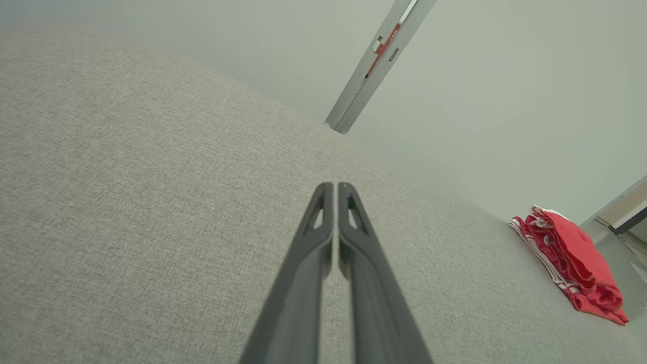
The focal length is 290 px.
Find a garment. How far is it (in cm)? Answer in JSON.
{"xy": [573, 263], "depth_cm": 44.8}
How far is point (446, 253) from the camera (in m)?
0.35
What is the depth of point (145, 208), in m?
0.21
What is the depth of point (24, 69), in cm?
25.4
